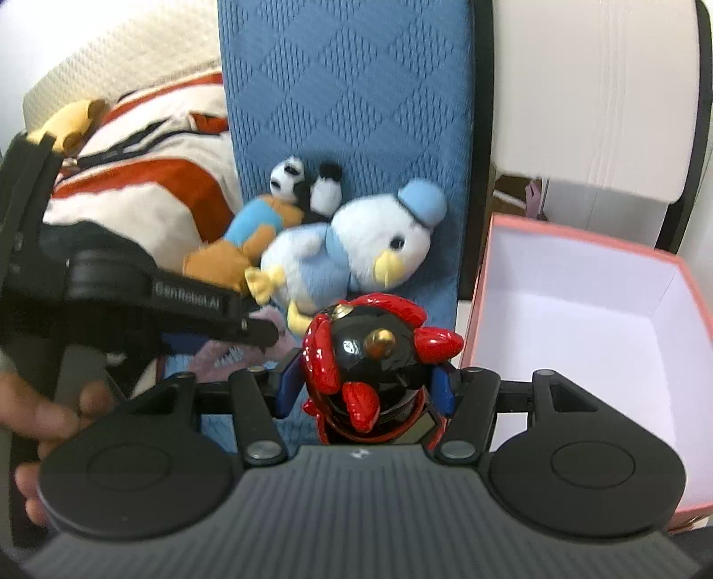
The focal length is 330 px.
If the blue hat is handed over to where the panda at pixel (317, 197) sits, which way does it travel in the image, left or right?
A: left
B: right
A
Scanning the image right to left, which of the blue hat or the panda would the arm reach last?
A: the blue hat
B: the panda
B
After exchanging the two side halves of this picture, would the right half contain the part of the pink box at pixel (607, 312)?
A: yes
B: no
B
